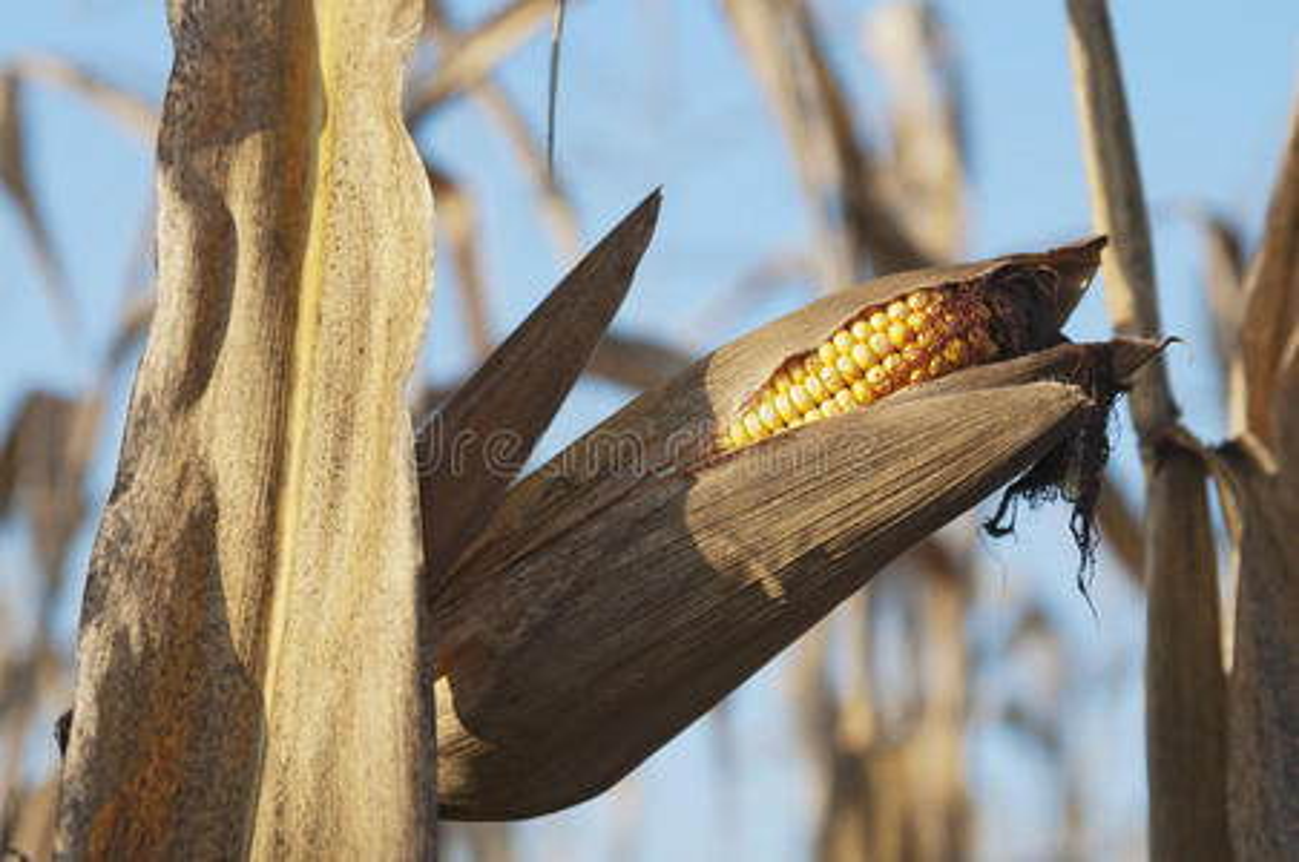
Input: Distance of the corn husk at (717, 541) from the lens? Roughly is fine.
Output: 0.65 meters.
Input: Which of these is closer to the viewer: pixel (199, 420) or pixel (1297, 254)?
Output: Pixel (199, 420).
Input: Estimate the camera's range to the exposed corn cob. Roughly is fine.
Output: 0.67 meters.
Input: What distance separates pixel (791, 400) from the camera? Roughly is fine.
Output: 0.68 meters.
Input: So is pixel (403, 349) further from the camera than 2 meters, would you say?
Output: No.
Input: What distance is there between pixel (403, 349) and the corn husk at (717, 541)? Roughly is fine.
Output: 0.10 meters.
